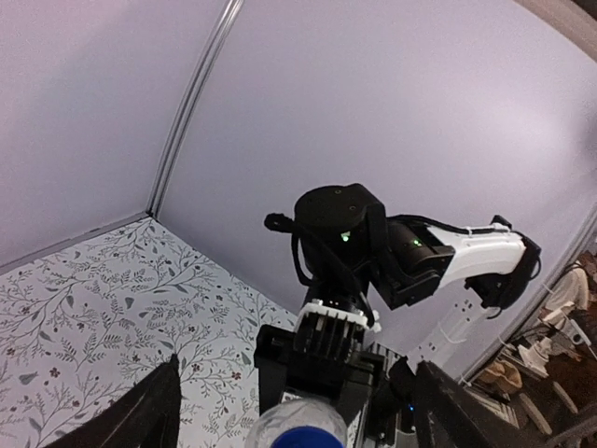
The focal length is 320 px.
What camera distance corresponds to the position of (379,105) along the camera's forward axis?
0.65m

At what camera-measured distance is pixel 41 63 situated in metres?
0.34

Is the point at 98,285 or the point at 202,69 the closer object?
the point at 98,285

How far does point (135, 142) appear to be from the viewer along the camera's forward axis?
2.215 ft

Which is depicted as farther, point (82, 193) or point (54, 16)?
point (82, 193)

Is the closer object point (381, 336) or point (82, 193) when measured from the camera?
point (82, 193)

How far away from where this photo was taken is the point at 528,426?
0.93m

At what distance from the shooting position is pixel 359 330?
6.85 inches

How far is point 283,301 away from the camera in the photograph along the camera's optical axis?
32.71 inches

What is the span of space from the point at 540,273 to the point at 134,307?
0.92 meters

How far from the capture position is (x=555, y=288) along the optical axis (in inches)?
23.40

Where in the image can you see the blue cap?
[303,439]

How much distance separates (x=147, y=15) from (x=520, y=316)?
3.554 feet

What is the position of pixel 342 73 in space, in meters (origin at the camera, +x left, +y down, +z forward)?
(-0.105, -0.327, 0.655)

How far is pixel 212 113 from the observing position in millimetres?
767

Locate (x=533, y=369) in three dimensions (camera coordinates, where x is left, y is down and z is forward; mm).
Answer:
(-990, 621, 971)

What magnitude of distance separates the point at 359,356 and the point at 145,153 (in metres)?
0.72

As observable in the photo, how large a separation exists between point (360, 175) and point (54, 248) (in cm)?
69.3
